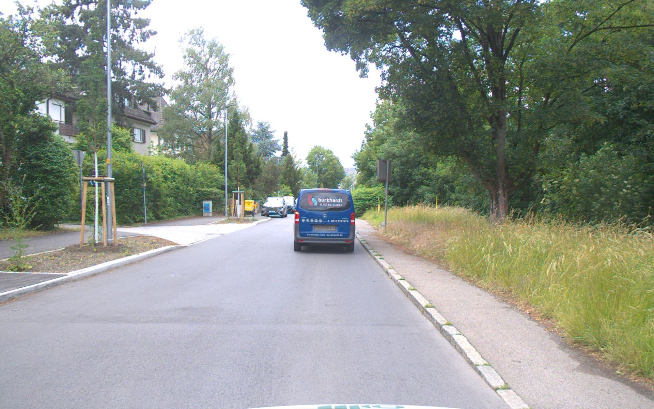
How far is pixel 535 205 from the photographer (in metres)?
32.3

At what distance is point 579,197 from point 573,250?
55.7 feet

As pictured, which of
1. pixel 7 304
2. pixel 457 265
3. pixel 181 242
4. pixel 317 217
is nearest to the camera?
pixel 7 304

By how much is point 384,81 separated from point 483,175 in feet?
23.5

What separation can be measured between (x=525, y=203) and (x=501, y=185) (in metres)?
15.2

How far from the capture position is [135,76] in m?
43.4

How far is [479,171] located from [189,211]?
24831 mm

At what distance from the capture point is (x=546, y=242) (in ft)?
29.2

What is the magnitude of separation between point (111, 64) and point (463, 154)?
12808 mm

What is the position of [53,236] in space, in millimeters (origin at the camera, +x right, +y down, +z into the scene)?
(-9844, 1183, 19450)

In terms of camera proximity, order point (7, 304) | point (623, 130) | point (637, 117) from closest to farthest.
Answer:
point (7, 304)
point (623, 130)
point (637, 117)

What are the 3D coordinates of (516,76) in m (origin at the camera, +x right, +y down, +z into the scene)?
(7.45, -4.83, 22.30)

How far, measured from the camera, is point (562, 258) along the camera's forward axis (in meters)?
7.86

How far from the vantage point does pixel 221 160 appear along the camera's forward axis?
4637 cm

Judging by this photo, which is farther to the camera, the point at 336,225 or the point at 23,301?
the point at 336,225

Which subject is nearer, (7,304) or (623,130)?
(7,304)

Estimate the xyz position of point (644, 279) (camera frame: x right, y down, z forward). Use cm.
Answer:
(315, 76, 555)

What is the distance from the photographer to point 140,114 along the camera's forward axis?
5413 cm

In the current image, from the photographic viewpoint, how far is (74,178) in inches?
821

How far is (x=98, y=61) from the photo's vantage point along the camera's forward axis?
47.4 ft

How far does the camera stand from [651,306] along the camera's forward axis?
5465 mm

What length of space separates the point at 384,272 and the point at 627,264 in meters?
6.07
